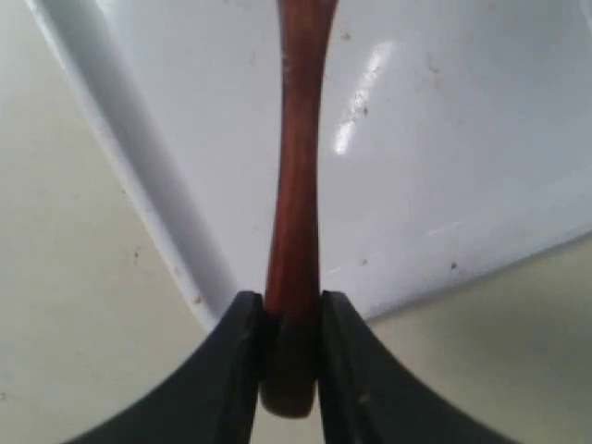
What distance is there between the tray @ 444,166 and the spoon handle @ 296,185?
9.8 cm
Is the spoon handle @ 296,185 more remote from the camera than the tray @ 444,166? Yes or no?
no
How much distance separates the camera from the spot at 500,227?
18.0 cm
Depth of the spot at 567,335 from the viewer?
19.3 cm
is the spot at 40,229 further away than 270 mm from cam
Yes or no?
no
